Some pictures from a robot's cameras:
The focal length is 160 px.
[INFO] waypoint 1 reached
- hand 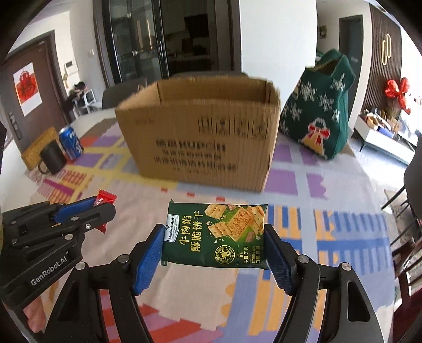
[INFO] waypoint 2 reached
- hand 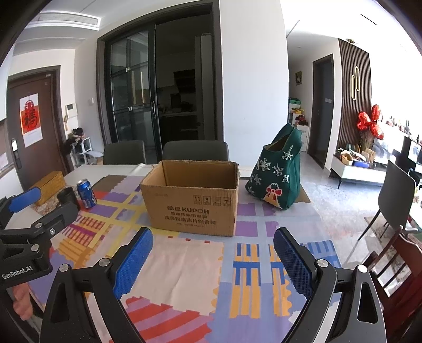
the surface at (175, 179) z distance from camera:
0.505 m
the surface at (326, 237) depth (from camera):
0.359 m
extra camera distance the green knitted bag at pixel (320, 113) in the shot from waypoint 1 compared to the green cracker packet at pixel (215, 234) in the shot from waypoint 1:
0.152 m
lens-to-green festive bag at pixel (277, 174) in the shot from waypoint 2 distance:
0.454 m
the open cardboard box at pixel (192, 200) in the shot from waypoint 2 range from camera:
0.354 m
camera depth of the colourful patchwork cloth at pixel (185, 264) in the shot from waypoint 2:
0.333 m
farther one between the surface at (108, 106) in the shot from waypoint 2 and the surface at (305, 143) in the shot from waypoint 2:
the surface at (305, 143) in the shot from waypoint 2
